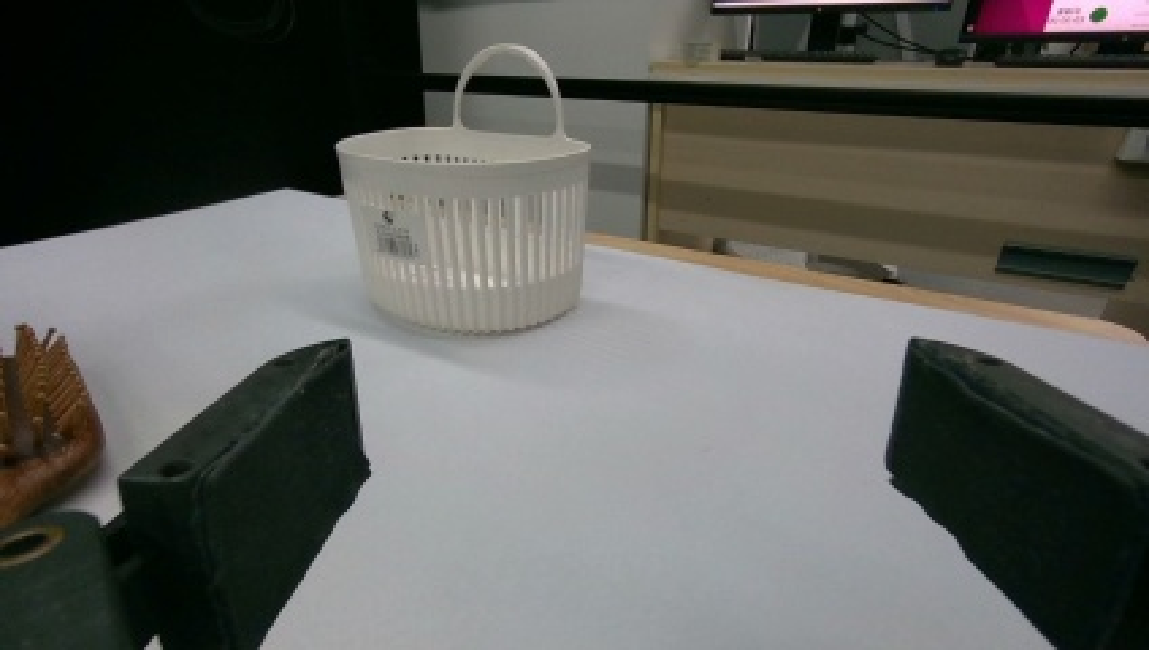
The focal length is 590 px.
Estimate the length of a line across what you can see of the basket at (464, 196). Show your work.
Real span: about 14.0 cm
Edge pixels: (353, 218), (587, 170)
Apparent span = sqrt((587 - 353)^2 + (218 - 170)^2) = 239 px
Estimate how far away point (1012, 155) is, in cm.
114.2
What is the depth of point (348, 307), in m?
0.39
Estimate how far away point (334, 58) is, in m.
1.28
